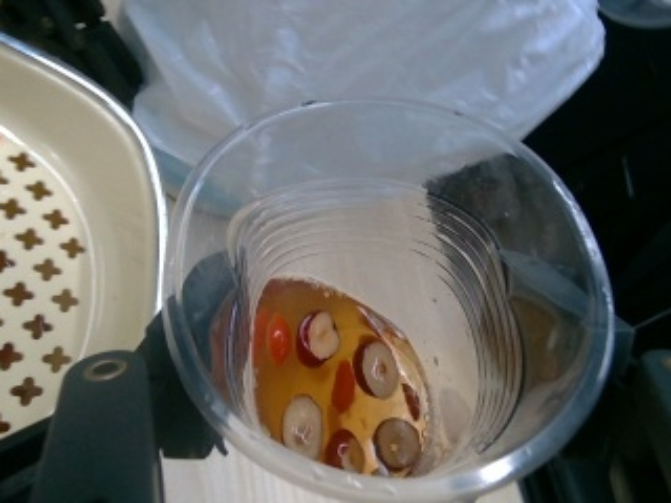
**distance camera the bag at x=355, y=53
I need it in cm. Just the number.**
19.3

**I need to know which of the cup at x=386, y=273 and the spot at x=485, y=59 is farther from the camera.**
spot at x=485, y=59

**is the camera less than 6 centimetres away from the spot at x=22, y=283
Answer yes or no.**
No.

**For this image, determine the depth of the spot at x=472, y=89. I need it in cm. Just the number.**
21.1

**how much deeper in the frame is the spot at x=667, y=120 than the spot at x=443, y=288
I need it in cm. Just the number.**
116.9

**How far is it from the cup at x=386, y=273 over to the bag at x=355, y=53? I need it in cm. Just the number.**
9.6

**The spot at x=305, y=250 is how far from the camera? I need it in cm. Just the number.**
16.5

